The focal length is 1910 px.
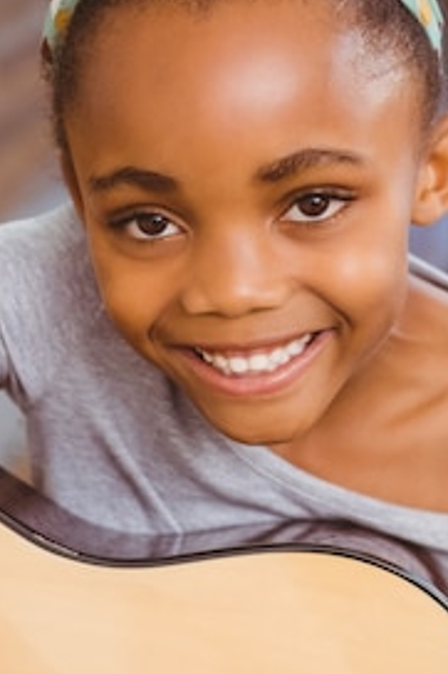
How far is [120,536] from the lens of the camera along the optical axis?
109 cm

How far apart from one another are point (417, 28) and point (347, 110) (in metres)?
0.07

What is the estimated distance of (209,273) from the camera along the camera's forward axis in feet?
3.05

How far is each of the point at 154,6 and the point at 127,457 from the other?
313 mm

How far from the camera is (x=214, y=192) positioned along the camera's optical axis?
0.91 meters

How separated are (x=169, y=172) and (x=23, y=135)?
2115 mm

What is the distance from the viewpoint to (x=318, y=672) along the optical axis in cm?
102

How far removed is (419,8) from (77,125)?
0.59ft

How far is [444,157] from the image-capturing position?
1.01 meters

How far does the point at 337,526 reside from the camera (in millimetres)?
1065

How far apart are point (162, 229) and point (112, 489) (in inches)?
9.5

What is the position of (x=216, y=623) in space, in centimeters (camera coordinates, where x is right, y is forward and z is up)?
(0, 103, -16)

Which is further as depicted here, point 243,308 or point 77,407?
point 77,407

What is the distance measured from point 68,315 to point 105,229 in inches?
6.6

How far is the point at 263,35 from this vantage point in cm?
90

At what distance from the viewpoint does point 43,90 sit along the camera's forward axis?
1047 millimetres

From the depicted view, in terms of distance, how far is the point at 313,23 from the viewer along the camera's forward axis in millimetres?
911

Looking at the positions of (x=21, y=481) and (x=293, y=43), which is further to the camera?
(x=21, y=481)

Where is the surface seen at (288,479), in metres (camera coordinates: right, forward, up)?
(0.04, 1.08, -0.08)

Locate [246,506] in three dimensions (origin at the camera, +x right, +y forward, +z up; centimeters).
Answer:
(1, 109, -10)

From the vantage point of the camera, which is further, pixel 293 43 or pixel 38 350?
pixel 38 350
